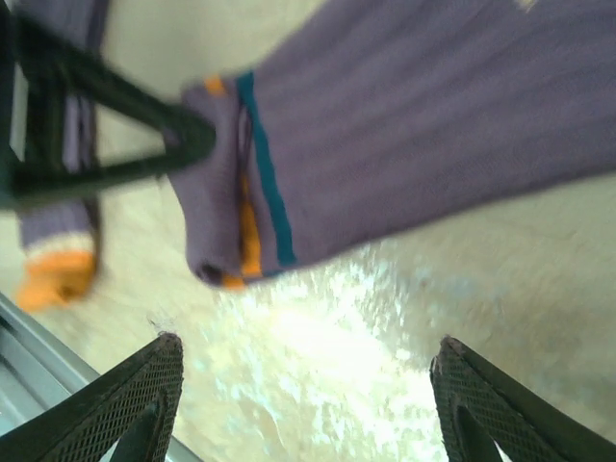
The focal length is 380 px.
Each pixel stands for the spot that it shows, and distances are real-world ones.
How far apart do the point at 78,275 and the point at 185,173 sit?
0.13 metres

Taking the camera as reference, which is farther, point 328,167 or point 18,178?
point 328,167

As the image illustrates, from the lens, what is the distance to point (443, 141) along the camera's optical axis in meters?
0.13

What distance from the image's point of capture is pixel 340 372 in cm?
15.0

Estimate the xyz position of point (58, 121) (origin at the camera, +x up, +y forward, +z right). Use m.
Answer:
(0.040, 0.140, -0.093)

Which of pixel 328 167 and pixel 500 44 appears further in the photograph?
pixel 328 167

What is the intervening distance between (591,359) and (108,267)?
0.24 metres

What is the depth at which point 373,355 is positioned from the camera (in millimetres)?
143

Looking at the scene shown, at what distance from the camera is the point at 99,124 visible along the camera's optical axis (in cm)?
24.9

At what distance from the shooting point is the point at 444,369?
0.294ft

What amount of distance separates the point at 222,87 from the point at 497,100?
114mm

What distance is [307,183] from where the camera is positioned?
0.521 ft

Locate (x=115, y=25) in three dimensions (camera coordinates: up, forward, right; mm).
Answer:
(131, 242, -122)

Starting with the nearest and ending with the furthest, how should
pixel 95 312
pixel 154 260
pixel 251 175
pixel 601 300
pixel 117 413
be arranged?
pixel 117 413
pixel 601 300
pixel 251 175
pixel 154 260
pixel 95 312

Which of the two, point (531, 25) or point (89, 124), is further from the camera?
point (89, 124)

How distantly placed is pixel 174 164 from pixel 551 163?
0.446ft

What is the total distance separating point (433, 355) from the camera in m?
0.13

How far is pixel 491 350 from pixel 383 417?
0.155 feet

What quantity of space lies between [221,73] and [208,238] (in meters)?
0.09

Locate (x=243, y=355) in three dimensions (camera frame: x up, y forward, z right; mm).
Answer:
(-59, 177, -29)

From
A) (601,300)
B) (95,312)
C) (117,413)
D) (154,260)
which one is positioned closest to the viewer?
(117,413)

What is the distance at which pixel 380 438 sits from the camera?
140mm

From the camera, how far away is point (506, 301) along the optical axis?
12.0cm
